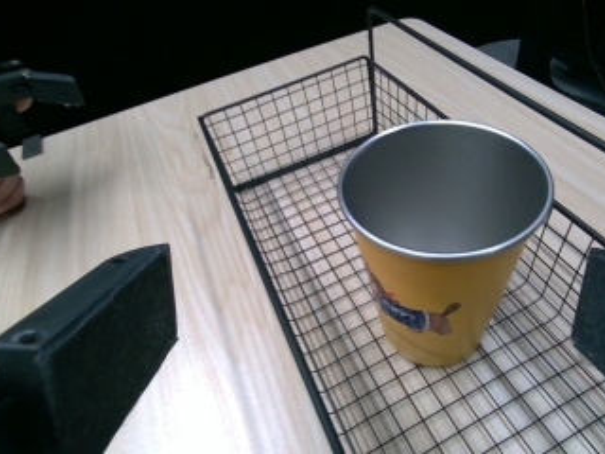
the point at <547, 290> camera depth: 244 mm.
the point at <280, 231> distance from viewpoint: 325 mm.
the point at <207, 237> observed depth: 337 mm.
more distant of the point at <273, 239> / the point at <604, 99>: The point at <604, 99>.
depth reading for the point at <532, 174>: 167 mm.
depth at the point at <535, 65>: 1311 mm.
